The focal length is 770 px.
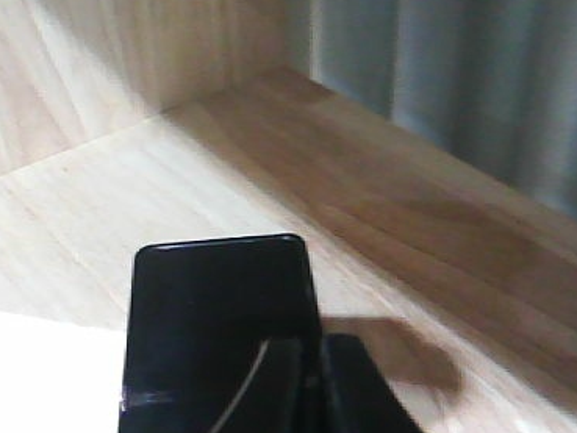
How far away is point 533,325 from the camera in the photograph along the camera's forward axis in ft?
1.01

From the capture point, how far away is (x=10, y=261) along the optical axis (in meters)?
0.35

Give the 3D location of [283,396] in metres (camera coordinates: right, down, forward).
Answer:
(0.000, 0.022, 0.096)

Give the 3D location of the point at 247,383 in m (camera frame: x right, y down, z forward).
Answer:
(-0.005, 0.022, 0.101)

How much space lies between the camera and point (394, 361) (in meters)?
0.30

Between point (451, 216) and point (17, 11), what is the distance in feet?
0.74

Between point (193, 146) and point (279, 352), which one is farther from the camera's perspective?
point (193, 146)

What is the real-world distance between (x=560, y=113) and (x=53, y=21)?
256 millimetres

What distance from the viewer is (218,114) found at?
44.8cm

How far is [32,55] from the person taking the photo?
1.245ft

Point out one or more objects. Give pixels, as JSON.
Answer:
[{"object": "phone", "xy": [208, 322]}, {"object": "curtain", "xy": [559, 38]}]

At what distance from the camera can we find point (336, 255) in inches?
13.69

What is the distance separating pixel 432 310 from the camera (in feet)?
1.04

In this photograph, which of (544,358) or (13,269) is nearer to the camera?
(544,358)

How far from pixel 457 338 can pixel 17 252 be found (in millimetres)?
200

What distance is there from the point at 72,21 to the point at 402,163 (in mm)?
181

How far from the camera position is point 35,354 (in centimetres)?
30.9

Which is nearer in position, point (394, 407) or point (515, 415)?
point (394, 407)
